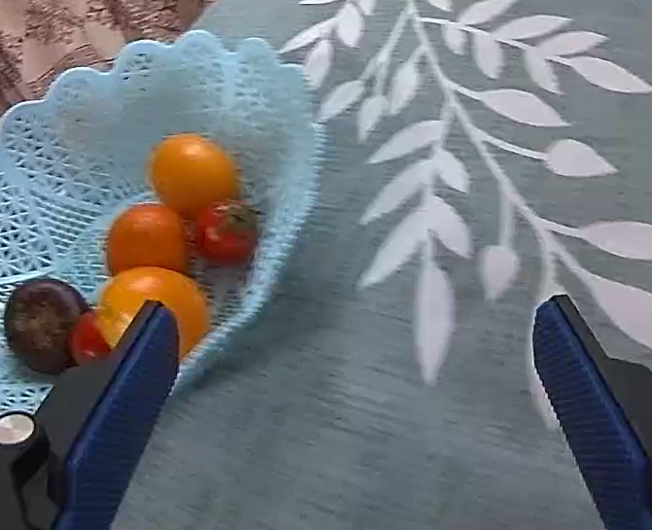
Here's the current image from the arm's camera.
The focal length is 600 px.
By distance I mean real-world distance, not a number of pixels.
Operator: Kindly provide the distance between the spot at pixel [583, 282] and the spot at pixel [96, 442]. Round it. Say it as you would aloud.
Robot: Sixteen centimetres
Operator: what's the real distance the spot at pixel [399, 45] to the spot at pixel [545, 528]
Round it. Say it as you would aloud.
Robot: Twenty-four centimetres
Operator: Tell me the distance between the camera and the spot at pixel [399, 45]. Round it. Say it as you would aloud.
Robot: Thirty centimetres
